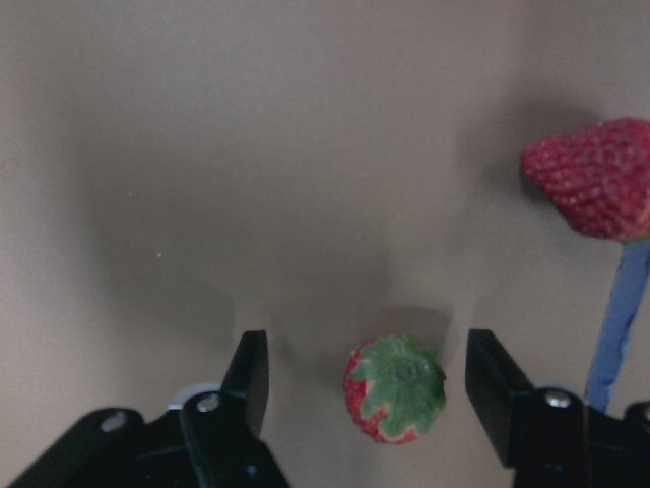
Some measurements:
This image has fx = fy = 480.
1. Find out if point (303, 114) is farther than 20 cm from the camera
No
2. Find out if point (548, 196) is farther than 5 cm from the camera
Yes
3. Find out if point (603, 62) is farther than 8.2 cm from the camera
Yes
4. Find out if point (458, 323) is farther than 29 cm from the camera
No
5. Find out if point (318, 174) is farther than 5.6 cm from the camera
Yes
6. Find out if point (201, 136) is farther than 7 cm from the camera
Yes
